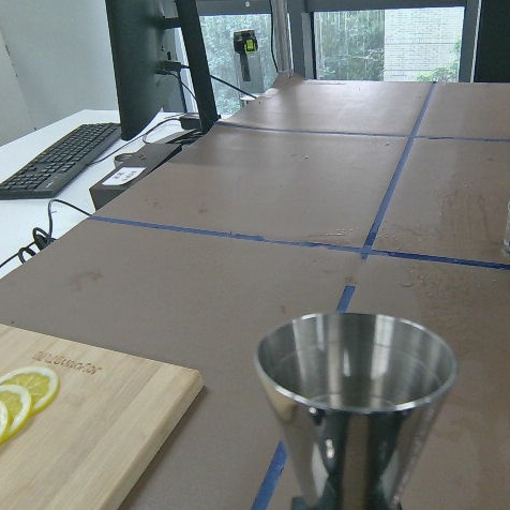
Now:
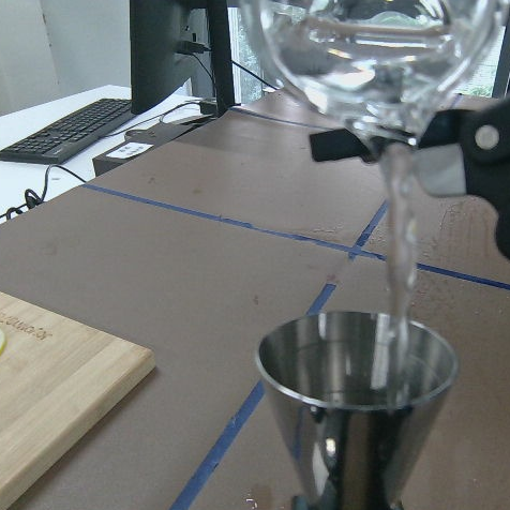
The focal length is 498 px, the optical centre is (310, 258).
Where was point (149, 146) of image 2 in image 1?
[142, 169]
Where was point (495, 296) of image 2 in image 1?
[504, 278]
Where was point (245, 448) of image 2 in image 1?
hidden
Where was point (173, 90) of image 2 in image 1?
[157, 110]
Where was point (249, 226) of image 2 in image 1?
[260, 239]
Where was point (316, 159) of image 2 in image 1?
moved
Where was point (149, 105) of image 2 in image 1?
[138, 128]
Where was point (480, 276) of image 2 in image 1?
[487, 261]
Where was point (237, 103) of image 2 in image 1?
[219, 115]
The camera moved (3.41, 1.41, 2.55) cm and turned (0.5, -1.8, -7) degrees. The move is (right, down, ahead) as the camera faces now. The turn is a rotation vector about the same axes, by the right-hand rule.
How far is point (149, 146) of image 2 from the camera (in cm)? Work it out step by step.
In image 1: (142, 169)
Lens distortion: small
Without the rotation = (142, 169) rotated by (-0.5, 1.8, 7) degrees = (171, 156)
Shift in x = 171 - 149 = 22 px
Pixels from centre = 171 - 310 = -139 px
Depth = (focal length * move right - pixels from centre * move ahead) / shift = (498 * 3.41 - (-139) * 2.55) / 22 = (1698.18 - (-354.45)) / 22 = 2052.63 / 22 = 93.3 cm
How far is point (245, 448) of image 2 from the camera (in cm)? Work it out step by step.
In image 1: hidden, so can't triangulate
Depth by eye ≈ 33.4 cm
